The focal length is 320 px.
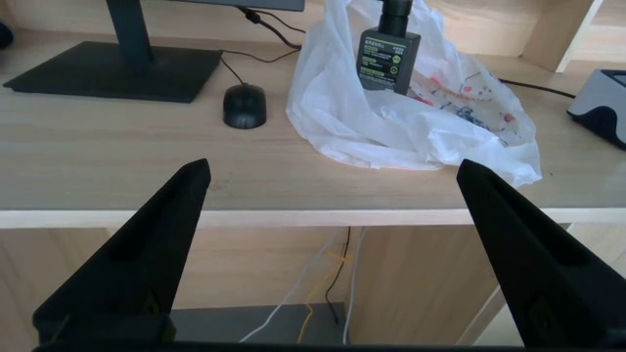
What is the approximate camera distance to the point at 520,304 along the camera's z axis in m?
0.092

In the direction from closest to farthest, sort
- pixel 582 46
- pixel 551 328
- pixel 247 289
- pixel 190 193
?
pixel 551 328 < pixel 190 193 < pixel 582 46 < pixel 247 289

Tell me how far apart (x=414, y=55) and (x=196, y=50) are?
35.5cm

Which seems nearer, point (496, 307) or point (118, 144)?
point (118, 144)

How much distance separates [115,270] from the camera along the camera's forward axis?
0.249 ft

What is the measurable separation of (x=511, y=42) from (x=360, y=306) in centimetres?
80.0

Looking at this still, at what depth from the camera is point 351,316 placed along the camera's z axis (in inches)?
42.43

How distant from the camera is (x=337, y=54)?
0.358 metres

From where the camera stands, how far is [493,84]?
1.431 feet

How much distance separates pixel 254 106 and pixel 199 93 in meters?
0.101

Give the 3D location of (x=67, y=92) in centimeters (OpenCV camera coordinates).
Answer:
(-30.8, -11.2, 39.9)

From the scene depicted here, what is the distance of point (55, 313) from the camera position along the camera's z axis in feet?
0.212

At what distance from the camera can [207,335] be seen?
1.089 meters

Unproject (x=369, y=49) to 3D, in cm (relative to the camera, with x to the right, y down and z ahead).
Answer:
(6.6, -15.7, 38.1)

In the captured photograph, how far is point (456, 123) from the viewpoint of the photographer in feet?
0.865

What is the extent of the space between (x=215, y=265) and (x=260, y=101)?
2.589 ft

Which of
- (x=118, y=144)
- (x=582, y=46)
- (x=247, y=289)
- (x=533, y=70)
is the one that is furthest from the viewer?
(x=247, y=289)

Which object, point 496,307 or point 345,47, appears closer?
point 345,47

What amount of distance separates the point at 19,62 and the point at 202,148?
0.374 metres

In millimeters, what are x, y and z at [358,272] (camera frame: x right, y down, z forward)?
(137, 277, 991)

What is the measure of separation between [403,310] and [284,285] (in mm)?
530

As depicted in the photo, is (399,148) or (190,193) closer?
(190,193)

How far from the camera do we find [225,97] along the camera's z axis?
1.260ft
